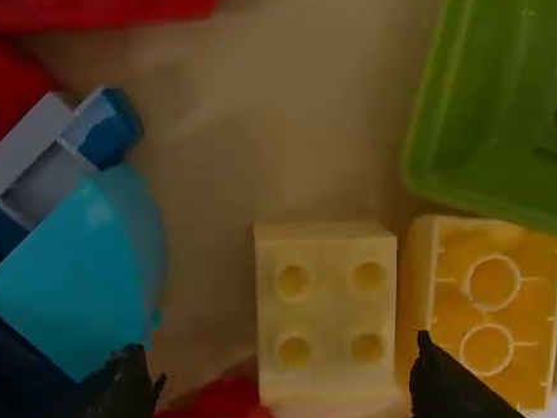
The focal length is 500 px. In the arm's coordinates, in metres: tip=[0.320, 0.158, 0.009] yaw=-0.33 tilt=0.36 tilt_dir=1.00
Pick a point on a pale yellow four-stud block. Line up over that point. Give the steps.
Pale yellow four-stud block: at (325, 310)
Where the gripper would land: (271, 335)
Gap right in the picture: about 0.013 m
Gap up in the picture: about 0.005 m
Picture right, in the arm's axes = (cos(yaw), sin(yaw)) = (cos(-0.33), sin(-0.33)) = (0.946, -0.324)
Picture up, in the arm's axes = (-sin(yaw), cos(yaw)) = (0.324, 0.946)
Move = gap right * picture right + gap up * picture up = 0.013 * (0.946, -0.324) + 0.005 * (0.324, 0.946) = (0.014, 0.001) m
New position = tip + move = (0.320, 0.158) + (0.014, 0.001) = (0.334, 0.159) m
Distance to move = sqrt(0.014^2 + 0.001^2) = 0.014 m
Already lined up (within 0.02 m)? 0.014 < 0.02, so yes
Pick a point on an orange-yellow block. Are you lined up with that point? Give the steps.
Orange-yellow block: at (489, 310)
Where the gripper would land: (271, 335)
Gap right in the picture: about 0.051 m
Gap up in the picture: about 0.005 m
Picture right, in the arm's axes = (cos(yaw), sin(yaw)) = (cos(-0.33), sin(-0.33)) = (0.946, -0.324)
Picture up, in the arm's axes = (-sin(yaw), cos(yaw)) = (0.324, 0.946)
Move = gap right * picture right + gap up * picture up = 0.051 * (0.946, -0.324) + 0.005 * (0.324, 0.946) = (0.050, -0.012) m
New position = tip + move = (0.320, 0.158) + (0.050, -0.012) = (0.370, 0.146) m
Distance to move = sqrt(0.050^2 + (-0.012)^2) = 0.051 m
Lined up (within 0.02 m)? 0.051 >= 0.02, so no
